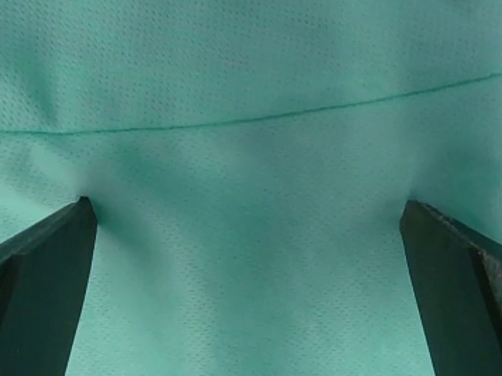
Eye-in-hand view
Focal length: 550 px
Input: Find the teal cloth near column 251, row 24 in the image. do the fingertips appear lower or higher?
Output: lower
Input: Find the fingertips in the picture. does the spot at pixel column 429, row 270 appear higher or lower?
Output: lower
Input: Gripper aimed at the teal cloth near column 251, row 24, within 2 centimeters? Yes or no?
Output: no
